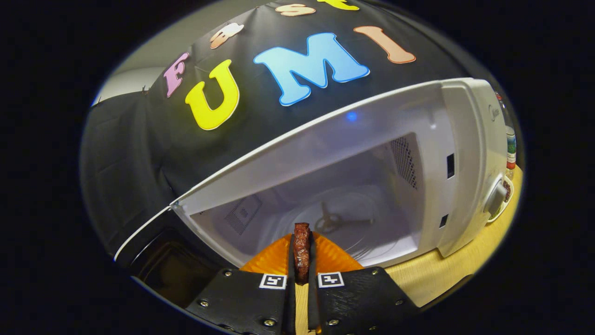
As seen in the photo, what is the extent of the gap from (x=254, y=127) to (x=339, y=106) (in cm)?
30.4

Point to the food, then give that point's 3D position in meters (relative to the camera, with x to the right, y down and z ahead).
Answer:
[301, 249], at (0.000, 0.063, 0.099)

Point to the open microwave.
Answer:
(446, 153)

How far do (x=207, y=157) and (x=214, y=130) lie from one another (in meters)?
0.148

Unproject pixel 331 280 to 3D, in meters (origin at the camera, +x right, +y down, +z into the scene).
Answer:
(0.015, 0.064, 0.059)

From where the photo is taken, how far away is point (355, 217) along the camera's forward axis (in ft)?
0.780

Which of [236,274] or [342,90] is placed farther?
[342,90]

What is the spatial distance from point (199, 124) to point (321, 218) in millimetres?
657

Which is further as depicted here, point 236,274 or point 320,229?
point 320,229

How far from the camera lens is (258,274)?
0.063m

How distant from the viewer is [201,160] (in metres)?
0.587

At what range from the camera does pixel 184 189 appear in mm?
656

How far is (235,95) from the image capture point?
1.537 ft

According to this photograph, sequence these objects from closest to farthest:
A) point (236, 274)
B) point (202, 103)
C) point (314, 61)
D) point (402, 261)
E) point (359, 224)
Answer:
point (236, 274)
point (402, 261)
point (359, 224)
point (314, 61)
point (202, 103)

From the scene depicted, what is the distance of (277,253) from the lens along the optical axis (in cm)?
9.7

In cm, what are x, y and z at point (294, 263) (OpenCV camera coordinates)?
(-0.5, 6.9, 8.6)

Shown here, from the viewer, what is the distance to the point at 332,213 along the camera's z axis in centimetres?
27.8

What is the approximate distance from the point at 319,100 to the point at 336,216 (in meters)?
0.399

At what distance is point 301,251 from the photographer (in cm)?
9.7
